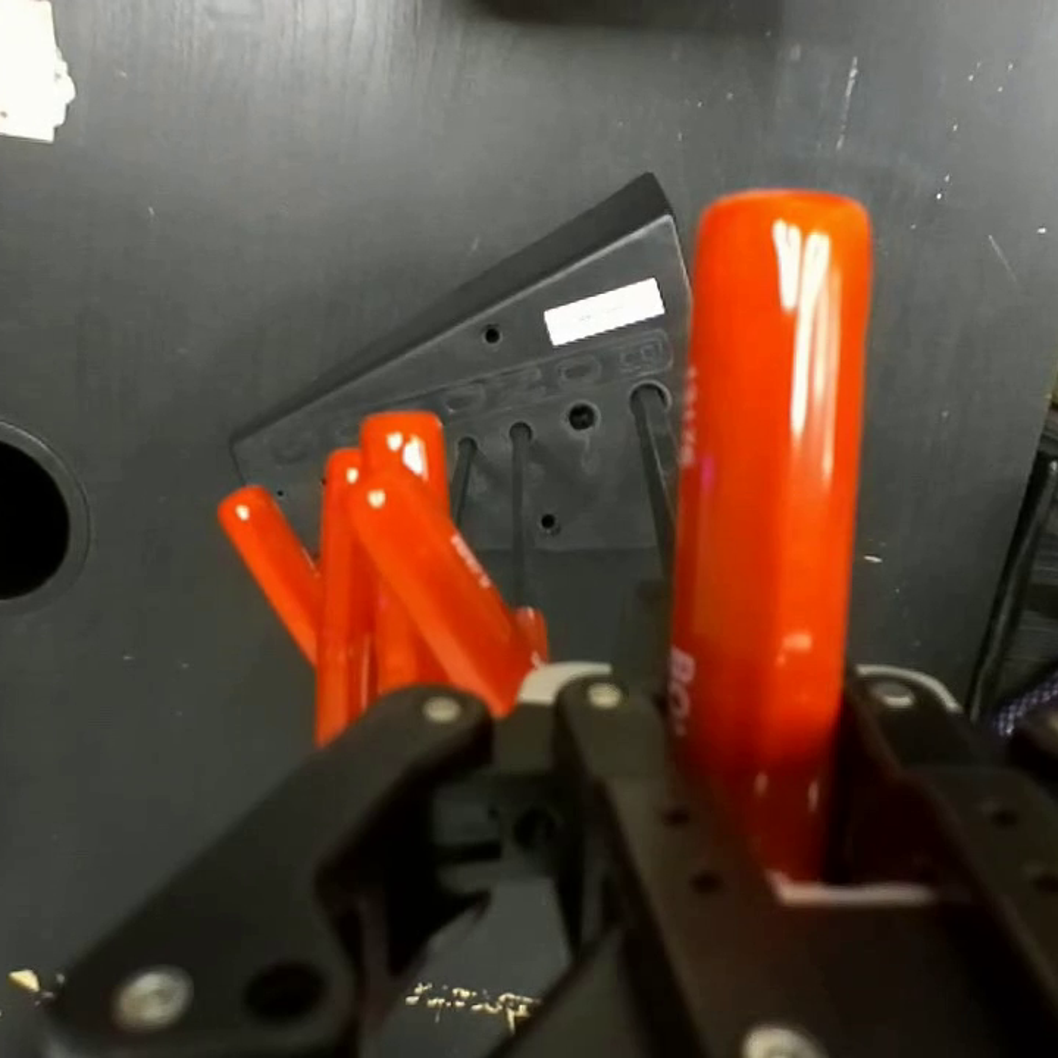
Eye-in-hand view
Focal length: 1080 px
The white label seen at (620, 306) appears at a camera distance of 0.385 m.
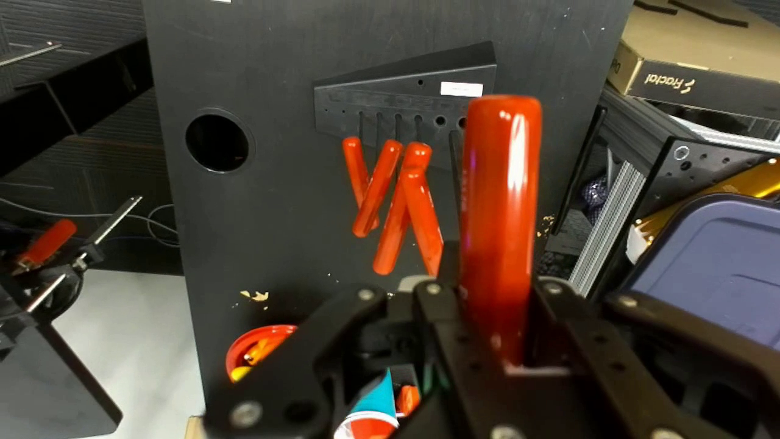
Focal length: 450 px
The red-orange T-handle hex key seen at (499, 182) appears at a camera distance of 0.123 m.
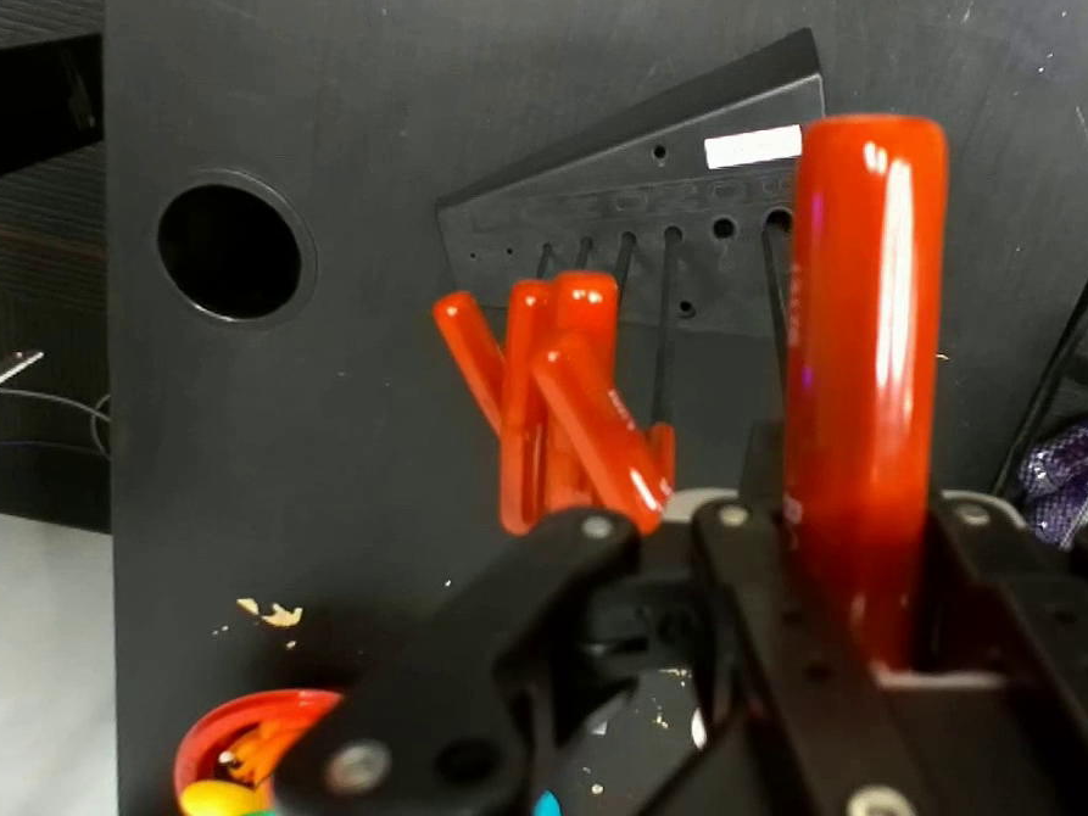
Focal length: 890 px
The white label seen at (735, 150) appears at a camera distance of 0.392 m.
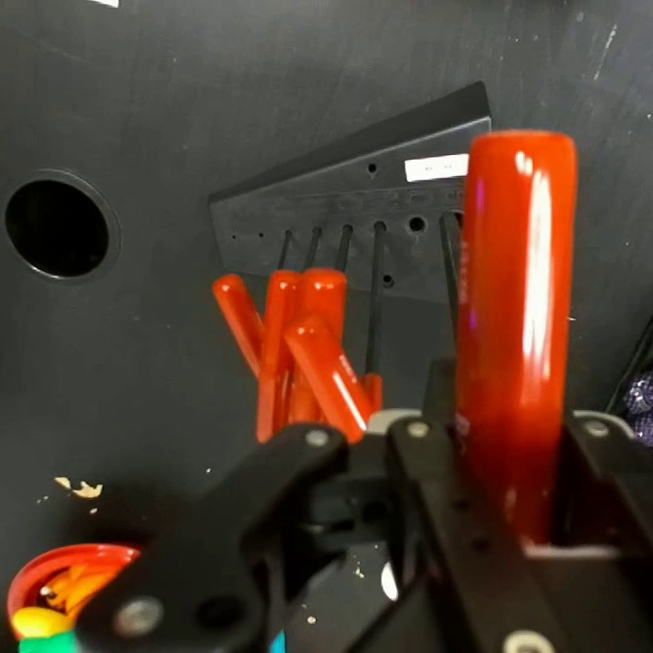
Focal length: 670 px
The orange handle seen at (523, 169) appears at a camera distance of 0.119 m.
